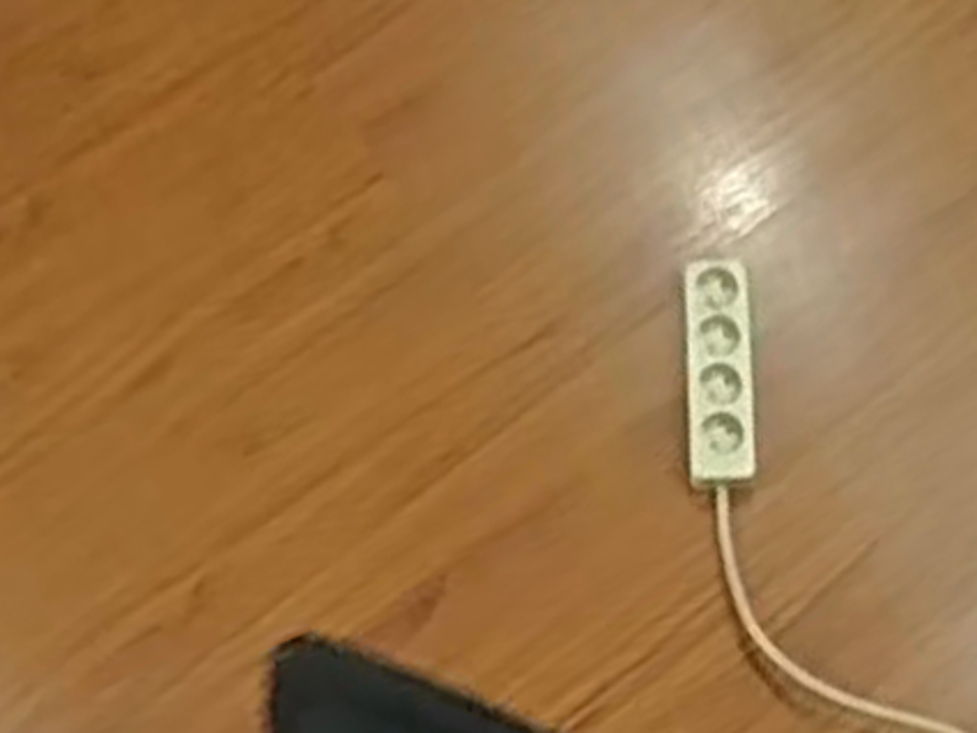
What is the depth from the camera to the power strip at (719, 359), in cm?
155.9
